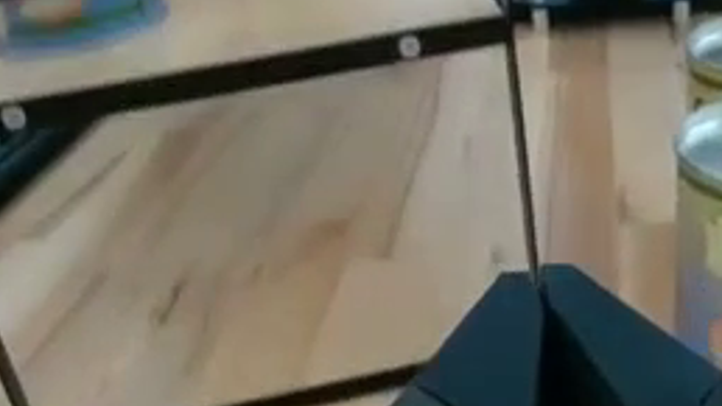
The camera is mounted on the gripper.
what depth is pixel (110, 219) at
0.525 meters

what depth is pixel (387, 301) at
0.421 meters

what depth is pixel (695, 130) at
0.316 meters

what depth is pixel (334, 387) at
0.374 meters

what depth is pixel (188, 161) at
0.576 meters

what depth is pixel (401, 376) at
0.373 meters

